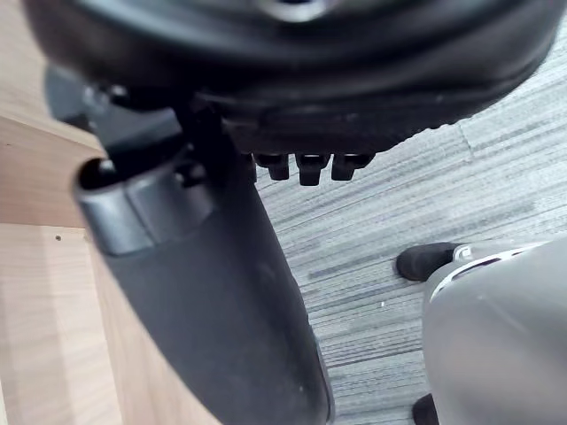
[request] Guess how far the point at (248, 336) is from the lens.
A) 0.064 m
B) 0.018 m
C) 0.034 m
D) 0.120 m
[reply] A
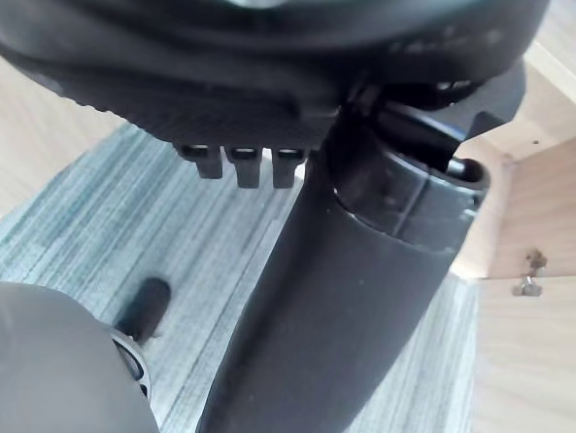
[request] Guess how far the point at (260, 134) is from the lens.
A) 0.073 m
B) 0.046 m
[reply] A
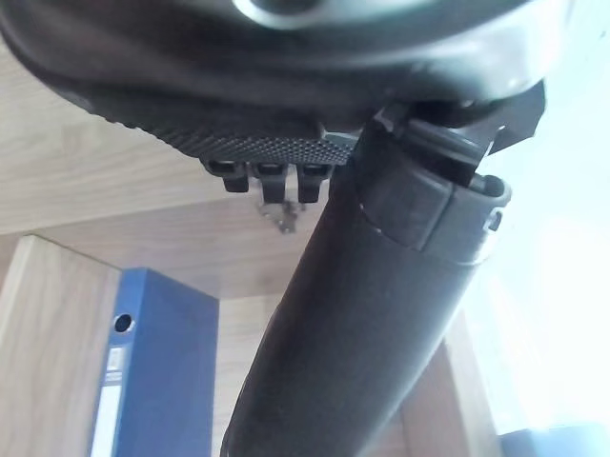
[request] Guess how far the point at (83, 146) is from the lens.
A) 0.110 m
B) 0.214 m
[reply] B
